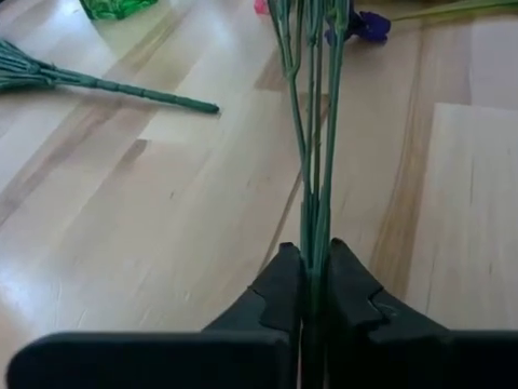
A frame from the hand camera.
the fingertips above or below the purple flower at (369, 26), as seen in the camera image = below
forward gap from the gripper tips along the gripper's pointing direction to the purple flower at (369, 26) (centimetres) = 9.9
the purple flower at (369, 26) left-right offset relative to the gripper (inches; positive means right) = 1.5
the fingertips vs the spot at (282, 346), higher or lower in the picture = higher
